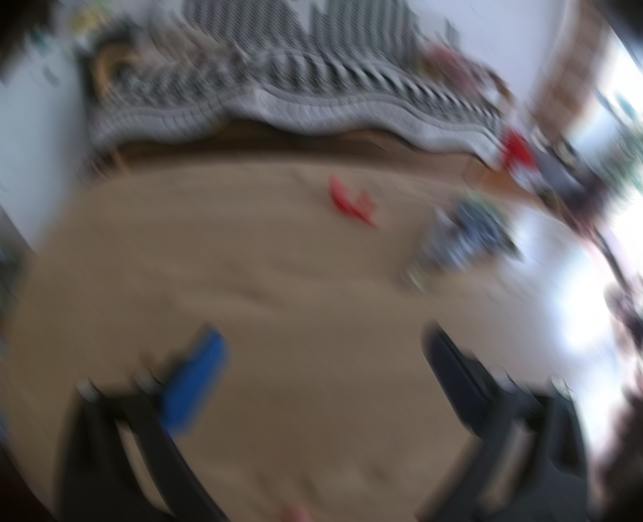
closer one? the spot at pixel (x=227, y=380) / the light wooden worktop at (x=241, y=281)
spot at pixel (x=227, y=380)
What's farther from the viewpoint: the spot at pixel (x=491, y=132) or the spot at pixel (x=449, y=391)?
spot at pixel (x=491, y=132)
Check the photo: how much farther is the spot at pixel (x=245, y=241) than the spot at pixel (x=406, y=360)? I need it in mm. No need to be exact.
48
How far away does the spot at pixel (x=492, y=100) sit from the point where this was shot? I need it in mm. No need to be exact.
782
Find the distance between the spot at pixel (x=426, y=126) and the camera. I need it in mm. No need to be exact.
729
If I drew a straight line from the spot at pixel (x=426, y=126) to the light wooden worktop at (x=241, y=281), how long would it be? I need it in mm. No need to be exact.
840
